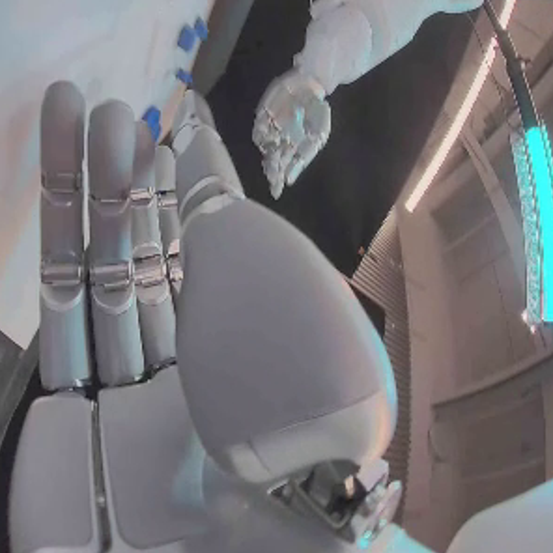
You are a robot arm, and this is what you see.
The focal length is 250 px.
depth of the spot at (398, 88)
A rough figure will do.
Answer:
Approximately 86 cm.
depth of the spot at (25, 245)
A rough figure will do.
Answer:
Approximately 13 cm.
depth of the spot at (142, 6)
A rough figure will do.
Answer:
Approximately 13 cm.
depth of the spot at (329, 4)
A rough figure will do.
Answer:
Approximately 29 cm.
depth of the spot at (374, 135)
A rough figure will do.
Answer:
Approximately 98 cm.
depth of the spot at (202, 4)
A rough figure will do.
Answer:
Approximately 23 cm.
